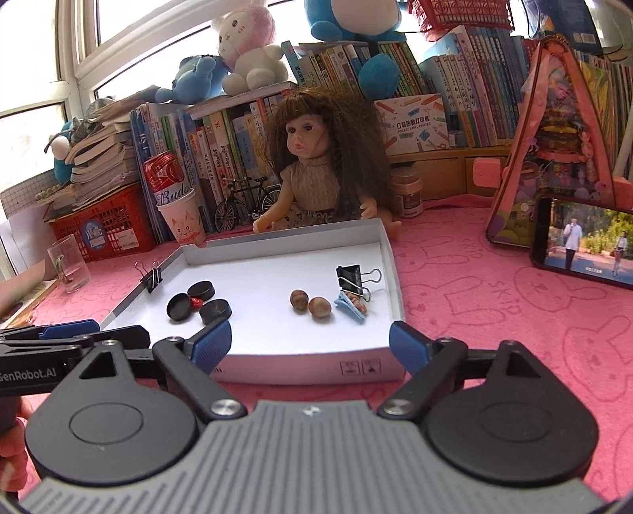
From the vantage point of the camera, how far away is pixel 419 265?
0.316 m

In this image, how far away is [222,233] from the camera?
21.76 inches

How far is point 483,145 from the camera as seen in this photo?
0.435 m

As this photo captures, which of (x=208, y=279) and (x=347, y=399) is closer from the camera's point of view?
(x=347, y=399)

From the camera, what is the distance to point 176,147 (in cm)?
52.2

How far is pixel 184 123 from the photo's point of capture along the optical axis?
1.654 feet

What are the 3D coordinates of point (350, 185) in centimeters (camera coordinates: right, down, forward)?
(5.2, -9.3, 40.4)

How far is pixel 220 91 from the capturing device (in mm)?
558

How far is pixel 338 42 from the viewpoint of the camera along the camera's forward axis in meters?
0.447

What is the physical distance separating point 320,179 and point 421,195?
17.7 cm

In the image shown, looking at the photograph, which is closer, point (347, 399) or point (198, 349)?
point (198, 349)

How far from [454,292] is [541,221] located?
0.430 ft

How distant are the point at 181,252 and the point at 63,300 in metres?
0.306

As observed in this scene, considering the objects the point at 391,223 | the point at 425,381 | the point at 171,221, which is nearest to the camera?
the point at 425,381

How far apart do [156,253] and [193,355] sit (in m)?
0.534

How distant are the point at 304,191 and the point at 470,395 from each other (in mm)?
406

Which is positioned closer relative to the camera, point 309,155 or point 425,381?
point 425,381

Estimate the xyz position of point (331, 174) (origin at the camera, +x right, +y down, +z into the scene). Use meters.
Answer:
(0.026, -0.111, 0.412)

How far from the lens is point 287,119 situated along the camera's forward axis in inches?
15.05

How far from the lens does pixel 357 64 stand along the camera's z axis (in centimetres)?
45.7

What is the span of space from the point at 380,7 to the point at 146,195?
0.614m

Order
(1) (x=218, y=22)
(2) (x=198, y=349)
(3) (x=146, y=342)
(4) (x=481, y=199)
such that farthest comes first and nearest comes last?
(1) (x=218, y=22) > (4) (x=481, y=199) > (3) (x=146, y=342) > (2) (x=198, y=349)

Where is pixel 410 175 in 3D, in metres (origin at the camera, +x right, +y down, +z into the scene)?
(0.149, -0.118, 0.425)
